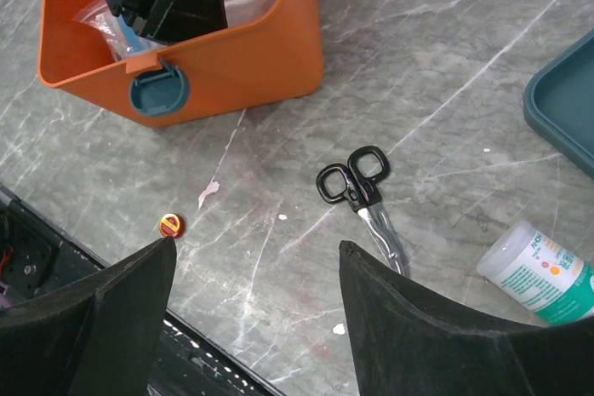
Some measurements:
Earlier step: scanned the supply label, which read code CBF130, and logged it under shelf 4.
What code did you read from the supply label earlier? CBF130
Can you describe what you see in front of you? I'm looking down at a grey, marble-patterned surface with a pair of black-handled scissors near the middle. An open orange container with plastic bags inside is at the top left, and a white and green container lies on its side at the lower right. There is also a small round orange-and-yellow item on the left and part of a dark teal lid or tray at the right edge.
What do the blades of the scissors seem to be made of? They seem to be made of shiny metal.
How far must the end effector move forward until its tips are level with the kit near (242, 66)? Roughly is fine. Say it as you would aloud. Seventeen centimetres.
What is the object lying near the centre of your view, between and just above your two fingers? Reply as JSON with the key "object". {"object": "scissors"}
